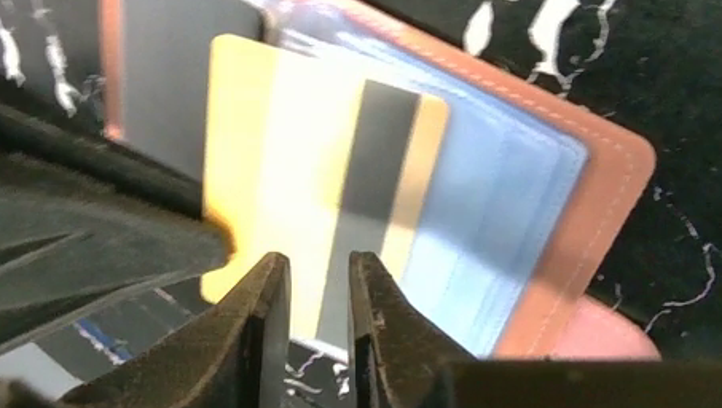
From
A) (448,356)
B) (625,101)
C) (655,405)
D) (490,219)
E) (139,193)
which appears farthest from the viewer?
(139,193)

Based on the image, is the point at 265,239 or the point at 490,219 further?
the point at 265,239

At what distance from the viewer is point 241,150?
16.5cm

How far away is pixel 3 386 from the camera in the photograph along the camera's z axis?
0.130ft

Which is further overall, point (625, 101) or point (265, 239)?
point (265, 239)

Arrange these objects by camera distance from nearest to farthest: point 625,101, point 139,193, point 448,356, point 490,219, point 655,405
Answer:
point 655,405 → point 448,356 → point 625,101 → point 490,219 → point 139,193

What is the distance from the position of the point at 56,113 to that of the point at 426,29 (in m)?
0.09

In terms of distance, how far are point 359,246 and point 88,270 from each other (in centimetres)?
6.8

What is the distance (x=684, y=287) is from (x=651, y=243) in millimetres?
11

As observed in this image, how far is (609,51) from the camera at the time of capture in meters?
0.13

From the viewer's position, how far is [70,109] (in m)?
0.26

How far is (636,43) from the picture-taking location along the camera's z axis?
0.12 m

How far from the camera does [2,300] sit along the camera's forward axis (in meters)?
0.17

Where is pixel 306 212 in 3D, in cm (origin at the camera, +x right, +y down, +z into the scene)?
(-1.3, 0.2, 17.1)

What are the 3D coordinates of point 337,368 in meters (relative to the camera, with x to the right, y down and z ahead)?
(-0.008, 0.055, 0.231)

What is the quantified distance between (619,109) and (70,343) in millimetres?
336

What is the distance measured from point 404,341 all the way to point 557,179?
0.06m

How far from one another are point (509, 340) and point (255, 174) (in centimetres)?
7.3

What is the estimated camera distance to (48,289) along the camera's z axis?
0.17 meters

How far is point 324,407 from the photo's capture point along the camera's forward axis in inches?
9.80

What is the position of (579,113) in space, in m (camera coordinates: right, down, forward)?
(0.042, -0.018, 0.135)

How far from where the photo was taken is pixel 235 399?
96mm

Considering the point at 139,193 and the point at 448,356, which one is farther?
the point at 139,193
